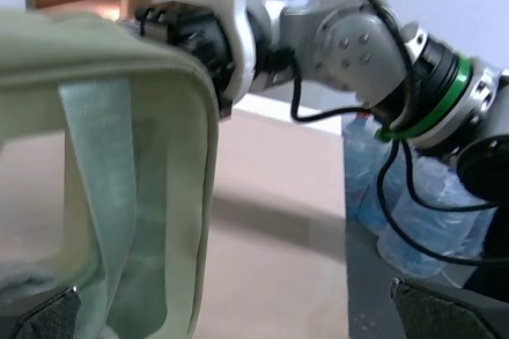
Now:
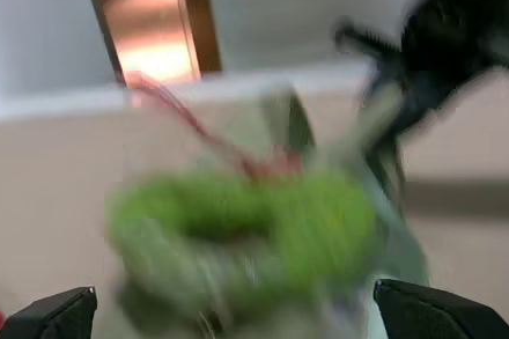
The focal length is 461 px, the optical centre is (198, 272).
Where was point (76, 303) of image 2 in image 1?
on the gripper
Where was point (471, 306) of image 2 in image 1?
on the gripper
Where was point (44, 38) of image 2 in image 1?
out of view
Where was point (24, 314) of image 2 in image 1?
on the gripper
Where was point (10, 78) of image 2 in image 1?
out of view
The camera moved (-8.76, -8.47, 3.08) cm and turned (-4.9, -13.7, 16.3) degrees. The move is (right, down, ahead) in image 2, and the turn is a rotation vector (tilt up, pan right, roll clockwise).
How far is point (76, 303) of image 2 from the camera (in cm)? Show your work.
Match in image 1: it moves with the camera, so can't triangulate
Depth by eye: about 9.4 cm
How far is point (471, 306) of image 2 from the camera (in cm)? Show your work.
Match in image 1: it moves with the camera, so can't triangulate
Depth by eye: about 7.8 cm
